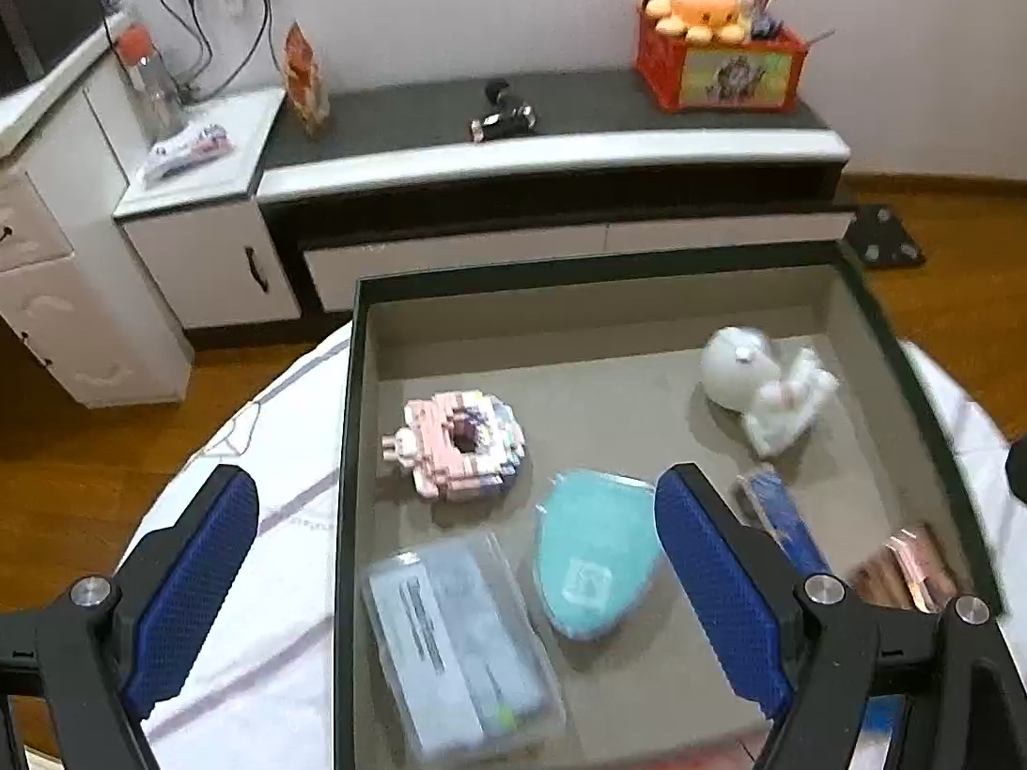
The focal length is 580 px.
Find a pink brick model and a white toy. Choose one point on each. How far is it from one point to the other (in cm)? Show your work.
Pink brick model: at (462, 448), depth ≈ 26.9 cm
White toy: at (781, 401), depth ≈ 23.7 cm
Gap in the image plane ≈ 15.0 cm
Depth gap = 26.9 - 23.7 = 3.2 cm
Distance = √(gap in the image plane² + depth gap²) = √(15.0² + 3.2²) = 15.3 cm
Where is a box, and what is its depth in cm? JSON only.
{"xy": [754, 74], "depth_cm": 99.3}
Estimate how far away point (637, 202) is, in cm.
106.7
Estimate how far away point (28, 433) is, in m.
1.168
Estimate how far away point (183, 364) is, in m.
1.224
